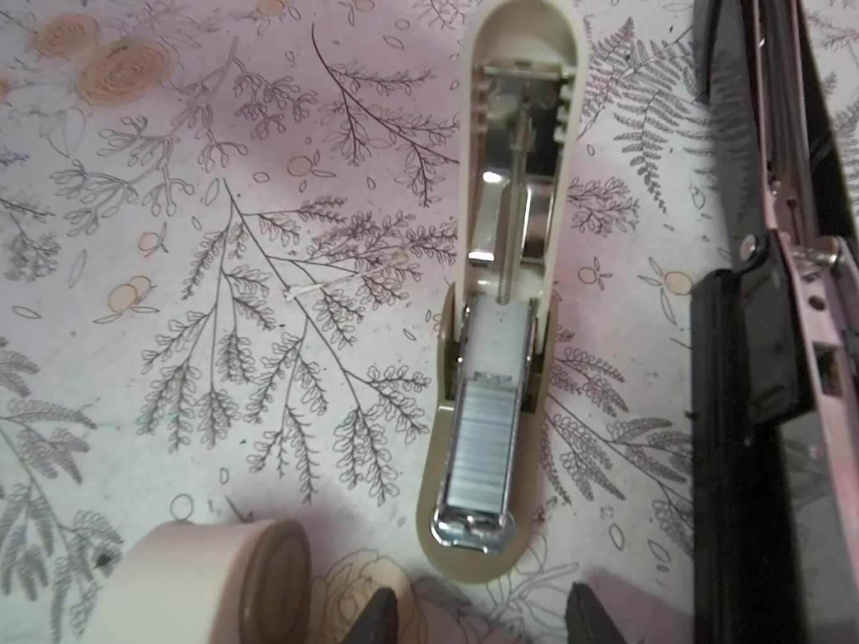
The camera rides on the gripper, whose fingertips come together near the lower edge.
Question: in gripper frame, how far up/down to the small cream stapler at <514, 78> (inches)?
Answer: The up/down move of the end effector in its own frame that lines it up with the small cream stapler at <514, 78> is 3.8 in up.

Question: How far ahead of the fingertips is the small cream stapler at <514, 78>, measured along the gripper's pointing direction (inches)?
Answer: Counting only the direction the gripper points, the small cream stapler at <514, 78> is ahead of the jaw tips by 1.1 in.

